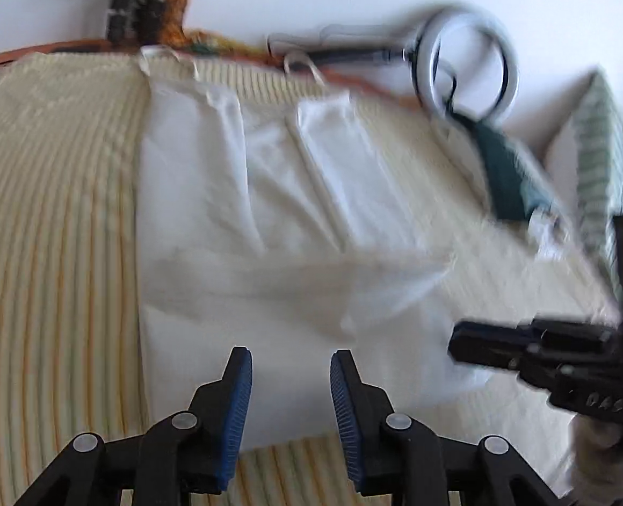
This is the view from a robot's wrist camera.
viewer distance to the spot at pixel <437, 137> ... 0.46 m
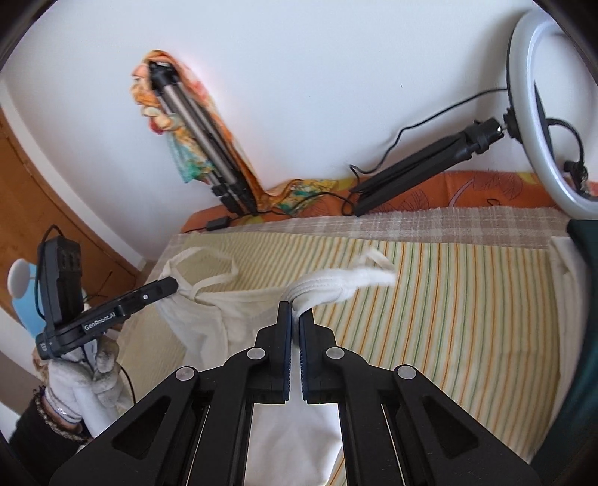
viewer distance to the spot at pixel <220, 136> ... 0.30 m
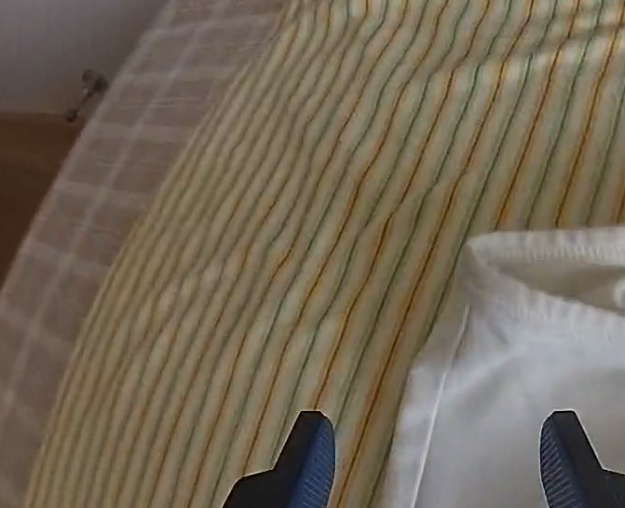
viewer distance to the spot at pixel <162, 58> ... 0.29 m
